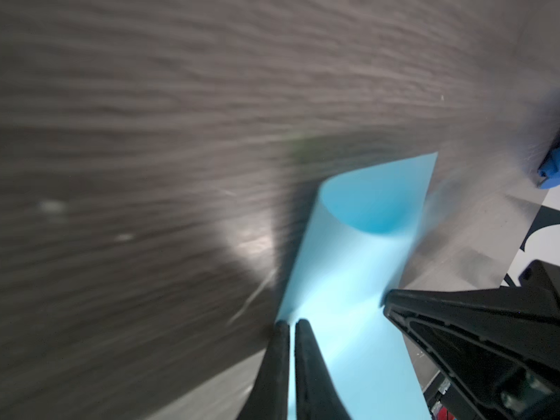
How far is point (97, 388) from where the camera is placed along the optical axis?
6.3 centimetres

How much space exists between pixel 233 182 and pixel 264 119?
0.017 m

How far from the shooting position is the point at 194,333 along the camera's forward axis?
7.5cm

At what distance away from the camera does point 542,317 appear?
3.80 inches

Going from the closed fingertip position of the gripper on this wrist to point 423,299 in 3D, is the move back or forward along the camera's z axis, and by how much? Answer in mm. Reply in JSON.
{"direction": "forward", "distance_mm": 35}

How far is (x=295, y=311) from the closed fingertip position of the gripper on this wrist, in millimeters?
9

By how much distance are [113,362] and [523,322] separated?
156 millimetres

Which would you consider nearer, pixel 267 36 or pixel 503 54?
pixel 267 36

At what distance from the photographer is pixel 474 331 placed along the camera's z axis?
11.4 cm

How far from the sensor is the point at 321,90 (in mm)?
66

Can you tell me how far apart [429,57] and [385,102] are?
29 millimetres

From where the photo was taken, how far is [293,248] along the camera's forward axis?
86 millimetres

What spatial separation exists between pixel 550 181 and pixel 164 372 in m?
0.521

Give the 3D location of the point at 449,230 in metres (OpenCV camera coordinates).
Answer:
(0.133, 0.015, 0.178)

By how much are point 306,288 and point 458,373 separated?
109 millimetres

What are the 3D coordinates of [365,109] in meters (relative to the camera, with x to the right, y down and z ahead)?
(0.030, -0.033, 0.079)

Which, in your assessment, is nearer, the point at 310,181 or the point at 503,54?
the point at 310,181

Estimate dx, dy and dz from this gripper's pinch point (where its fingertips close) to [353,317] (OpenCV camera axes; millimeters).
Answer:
(38, 9, 36)

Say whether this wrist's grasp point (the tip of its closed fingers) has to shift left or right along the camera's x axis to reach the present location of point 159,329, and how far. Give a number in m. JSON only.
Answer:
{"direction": "left", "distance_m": 0.036}

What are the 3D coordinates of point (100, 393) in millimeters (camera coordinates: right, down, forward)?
(-46, 44, 65)

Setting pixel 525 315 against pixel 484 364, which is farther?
pixel 484 364

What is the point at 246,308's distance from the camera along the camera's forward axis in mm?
84

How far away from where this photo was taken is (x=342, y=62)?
6.7 cm

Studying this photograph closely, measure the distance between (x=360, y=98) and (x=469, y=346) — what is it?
140 millimetres

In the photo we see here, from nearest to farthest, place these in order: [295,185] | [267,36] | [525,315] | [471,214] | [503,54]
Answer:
[267,36] < [295,185] < [525,315] < [503,54] < [471,214]

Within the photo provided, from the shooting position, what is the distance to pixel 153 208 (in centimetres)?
5.4

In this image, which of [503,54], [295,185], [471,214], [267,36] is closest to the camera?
[267,36]
